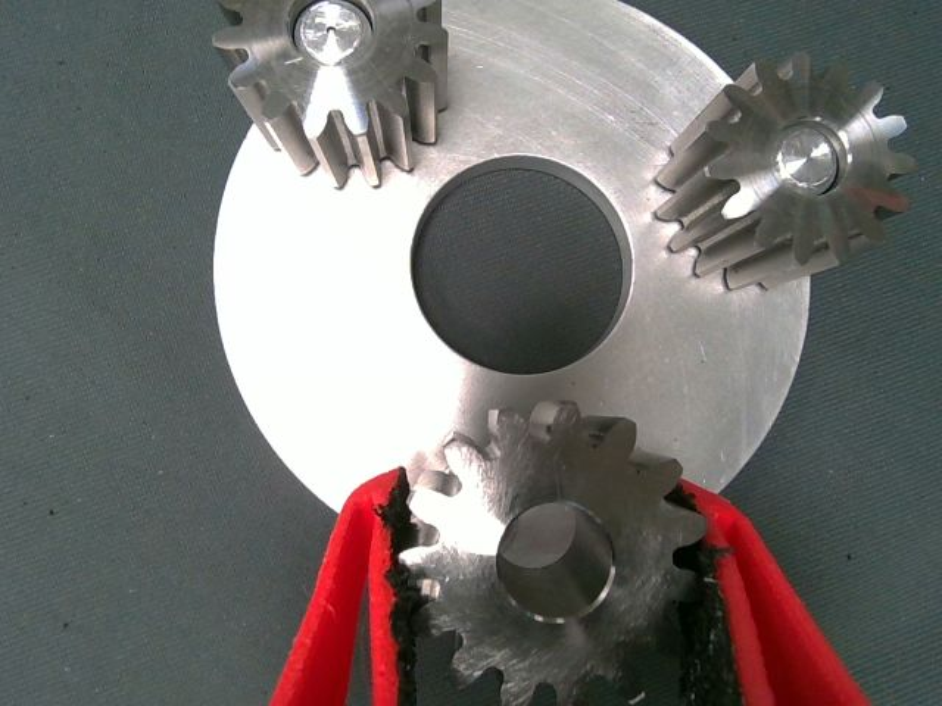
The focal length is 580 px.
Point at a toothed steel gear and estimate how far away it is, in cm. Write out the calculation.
Location: (780, 172)
Opposite edges: (708, 104), (863, 249)
Apparent span = √((863 - 708)² + (249 - 104)²) = 212 px
True span ≈ 4.1 cm
Distance = focal length · true span / apparent span = 580 · 4.1 / 212 = 11.2 cm
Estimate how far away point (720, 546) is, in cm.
7.5
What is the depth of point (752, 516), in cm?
13.4
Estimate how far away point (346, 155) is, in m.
0.119
